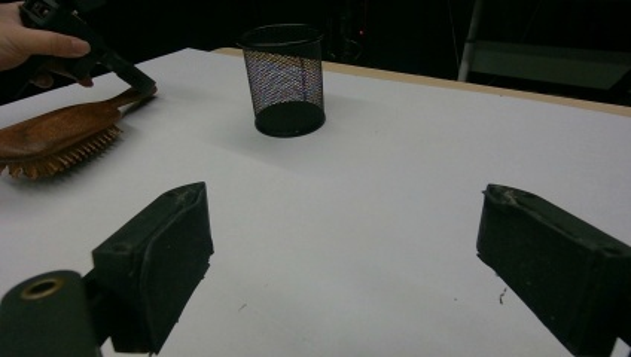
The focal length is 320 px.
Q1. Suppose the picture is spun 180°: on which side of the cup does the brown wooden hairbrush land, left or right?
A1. right

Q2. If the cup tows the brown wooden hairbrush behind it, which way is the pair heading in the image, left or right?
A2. right

